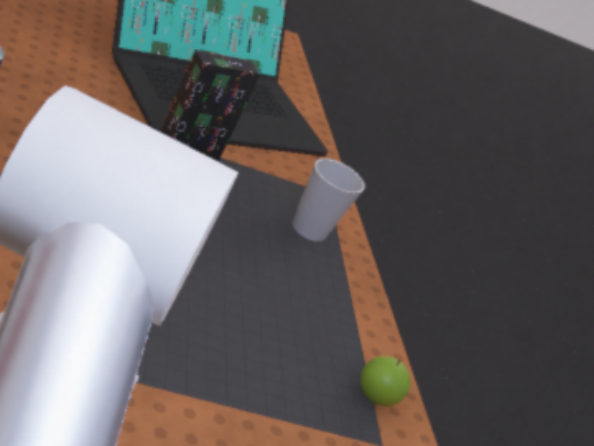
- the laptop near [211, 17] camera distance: 1.57 metres
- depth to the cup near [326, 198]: 1.24 metres
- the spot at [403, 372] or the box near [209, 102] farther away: the box near [209, 102]
